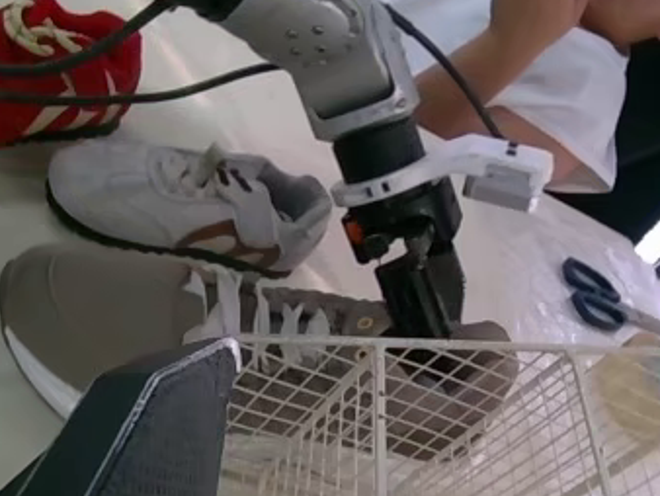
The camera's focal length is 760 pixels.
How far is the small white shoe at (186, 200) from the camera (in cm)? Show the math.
Actual size ≈ 15.2 cm
Opposite edges: (49, 174), (325, 228)
Size in the image = √((325 - 49)² + (228 - 174)²) = 281 px
Distance = focal length · actual size / size in the image = 760 · 15.2 / 281 = 41.1 cm
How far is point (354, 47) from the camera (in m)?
0.358
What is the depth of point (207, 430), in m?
0.091
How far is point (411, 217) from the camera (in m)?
0.392
